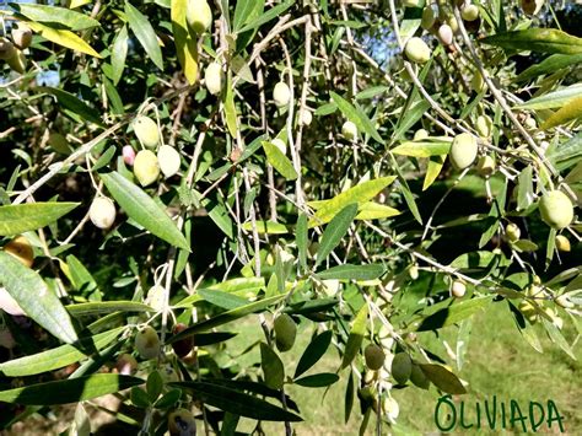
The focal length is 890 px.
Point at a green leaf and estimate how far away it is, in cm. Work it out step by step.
Location: (236, 402)
Edge pixels: (168, 383), (301, 420)
Size in the image = √((301 - 168)² + (420 - 383)²) = 138 px
Real size ≈ 7.1 cm
Distance from the camera = focal length × real size / size in the image = 890 × 7.1 / 138 = 45.8 cm
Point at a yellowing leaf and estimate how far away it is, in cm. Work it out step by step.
Location: (64, 38)
Edge pixels: (28, 23), (100, 55)
Size in the image = √((100 - 28)² + (55 - 23)²) = 79 px
Real size ≈ 4.4 cm
Distance from the camera = focal length × real size / size in the image = 890 × 4.4 / 79 = 49.6 cm
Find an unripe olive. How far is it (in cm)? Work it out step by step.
Location: (556, 209)
Edge pixels: (549, 192), (564, 226)
Size in the image = √((564 - 549)² + (226 - 192)²) = 37 px
Real size ≈ 1.9 cm
Distance from the camera = focal length × real size / size in the image = 890 × 1.9 / 37 = 45.7 cm
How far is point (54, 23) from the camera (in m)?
0.508
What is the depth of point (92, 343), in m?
0.456
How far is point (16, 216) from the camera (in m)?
0.420
